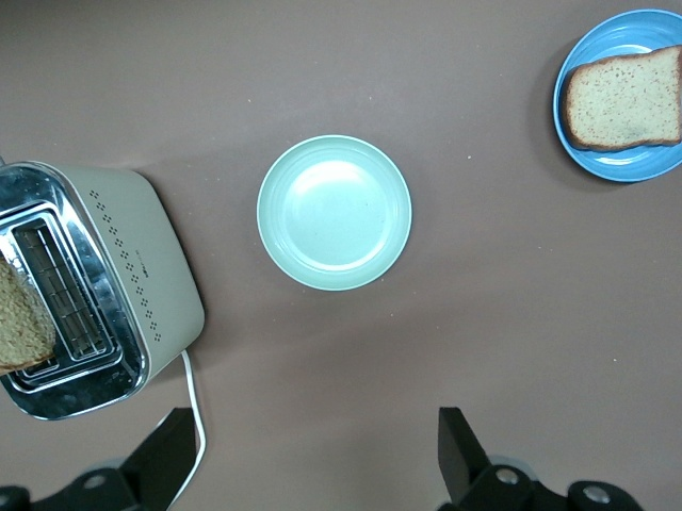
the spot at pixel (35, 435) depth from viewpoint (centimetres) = 62
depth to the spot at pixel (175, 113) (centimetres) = 54
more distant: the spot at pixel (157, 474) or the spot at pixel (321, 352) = spot at pixel (321, 352)
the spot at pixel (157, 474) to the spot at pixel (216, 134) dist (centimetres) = 49
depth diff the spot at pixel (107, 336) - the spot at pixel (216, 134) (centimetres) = -14
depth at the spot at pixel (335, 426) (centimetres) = 61
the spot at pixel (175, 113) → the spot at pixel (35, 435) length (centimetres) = 52
